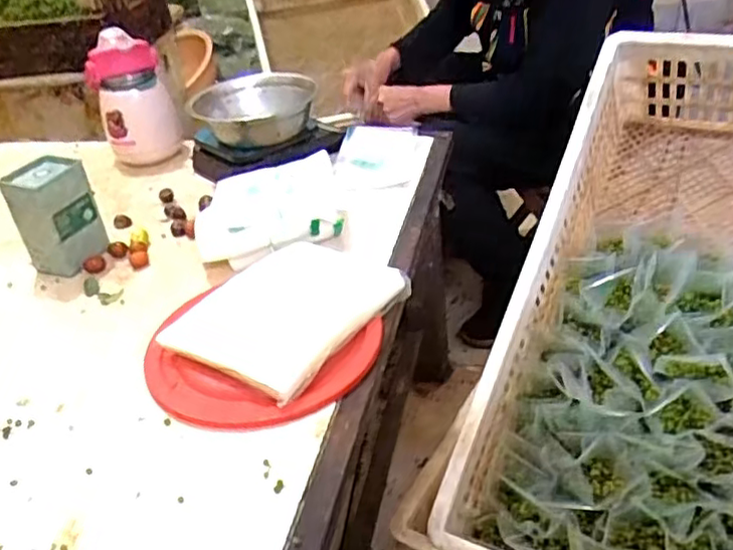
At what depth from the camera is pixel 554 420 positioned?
26.70 inches

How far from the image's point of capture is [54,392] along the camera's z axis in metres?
0.645

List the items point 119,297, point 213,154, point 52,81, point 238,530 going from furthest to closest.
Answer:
1. point 52,81
2. point 213,154
3. point 119,297
4. point 238,530

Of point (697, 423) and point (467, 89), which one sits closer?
point (697, 423)

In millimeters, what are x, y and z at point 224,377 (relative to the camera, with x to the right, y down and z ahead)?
(-129, 93, 608)

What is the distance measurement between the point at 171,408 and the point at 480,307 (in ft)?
2.763

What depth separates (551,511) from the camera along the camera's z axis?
2.086 ft

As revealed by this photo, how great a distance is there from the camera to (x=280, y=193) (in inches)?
32.84

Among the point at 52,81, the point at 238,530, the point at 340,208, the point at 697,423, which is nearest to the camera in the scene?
the point at 238,530

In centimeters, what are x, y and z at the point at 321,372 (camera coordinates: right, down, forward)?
(-4.0, 8.7, 59.8)

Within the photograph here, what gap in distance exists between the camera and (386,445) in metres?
1.125

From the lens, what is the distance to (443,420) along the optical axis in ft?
3.741

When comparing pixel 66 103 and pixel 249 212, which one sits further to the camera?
pixel 66 103

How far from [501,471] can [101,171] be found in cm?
80.6

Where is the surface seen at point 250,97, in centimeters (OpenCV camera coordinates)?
(-18.3, -28.2, 106.5)

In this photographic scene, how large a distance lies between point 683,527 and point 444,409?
567mm

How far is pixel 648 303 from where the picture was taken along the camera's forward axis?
712 millimetres

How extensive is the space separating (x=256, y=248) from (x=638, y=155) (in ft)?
1.818

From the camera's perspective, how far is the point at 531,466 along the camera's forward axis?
2.223 feet

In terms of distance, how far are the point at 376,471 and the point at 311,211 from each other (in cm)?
47.6

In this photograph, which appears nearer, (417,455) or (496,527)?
(496,527)

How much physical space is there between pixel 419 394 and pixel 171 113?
64.6 centimetres

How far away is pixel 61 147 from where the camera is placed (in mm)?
1249
